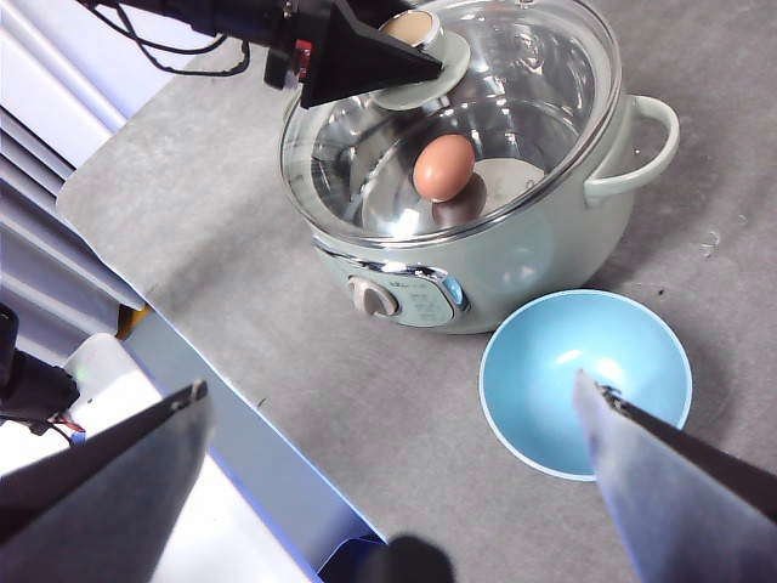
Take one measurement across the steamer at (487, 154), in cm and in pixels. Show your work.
Real size ≈ 22.0 cm
Edges: (334, 269), (620, 56)
Size in the image = √((620 - 334)² + (269 - 56)²) = 357 px
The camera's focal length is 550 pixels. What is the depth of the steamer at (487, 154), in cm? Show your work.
Distance = focal length · real size / size in the image = 550 · 22.0 / 357 = 33.9 cm
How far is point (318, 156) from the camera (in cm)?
42.0
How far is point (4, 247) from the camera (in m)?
1.35
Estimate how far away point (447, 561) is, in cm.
36.0
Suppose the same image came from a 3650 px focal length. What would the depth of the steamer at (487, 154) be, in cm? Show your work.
Distance = focal length · real size / size in the image = 3650 · 22.0 / 357 = 224.9 cm
